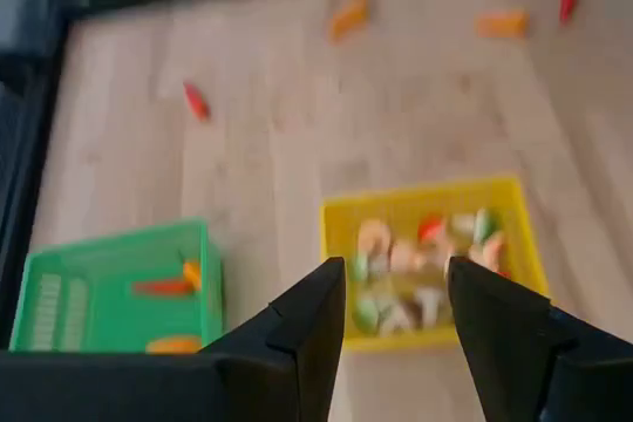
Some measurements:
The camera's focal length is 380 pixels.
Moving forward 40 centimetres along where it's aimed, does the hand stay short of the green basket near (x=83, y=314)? no
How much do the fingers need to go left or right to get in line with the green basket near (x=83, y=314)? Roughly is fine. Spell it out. left twenty-six centimetres
